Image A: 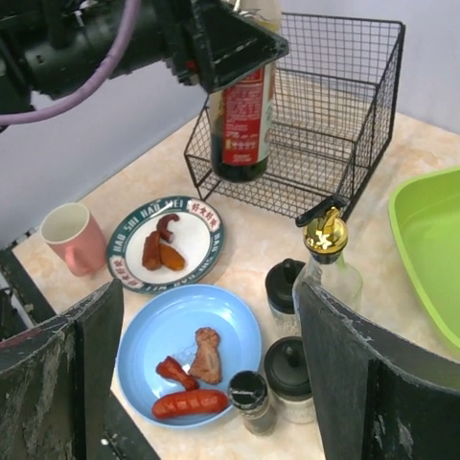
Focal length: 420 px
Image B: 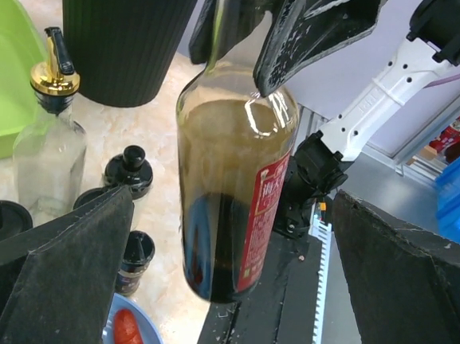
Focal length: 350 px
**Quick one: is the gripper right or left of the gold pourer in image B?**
Right

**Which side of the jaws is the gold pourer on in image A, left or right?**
Right

